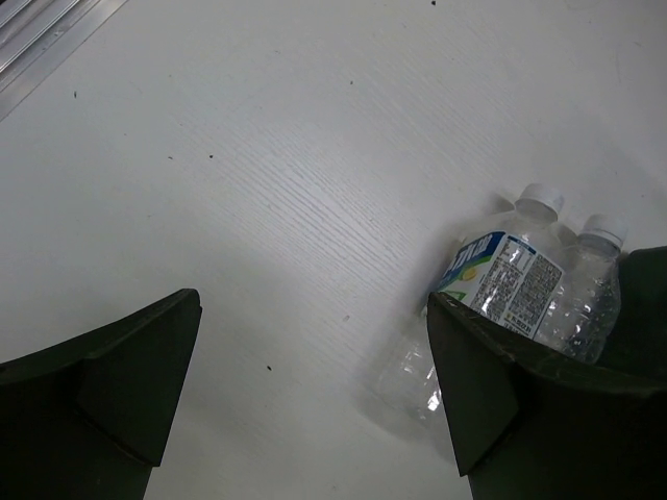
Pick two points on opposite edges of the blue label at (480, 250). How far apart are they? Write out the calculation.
Real span ≈ 5.0 cm
Edge pixels: (445, 272), (503, 236)
Apparent span = √((503 - 445)² + (272 - 236)²) = 68 px
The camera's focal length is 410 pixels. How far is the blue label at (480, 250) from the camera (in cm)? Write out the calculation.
Depth = focal length × real span / apparent span = 410 × 5.0 / 68 = 30.1 cm
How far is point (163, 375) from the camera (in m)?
0.118
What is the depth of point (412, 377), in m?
0.314
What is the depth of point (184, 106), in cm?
27.9
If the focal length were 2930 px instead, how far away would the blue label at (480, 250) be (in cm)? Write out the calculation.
Depth = focal length × real span / apparent span = 2930 × 5.0 / 68 = 215.4 cm
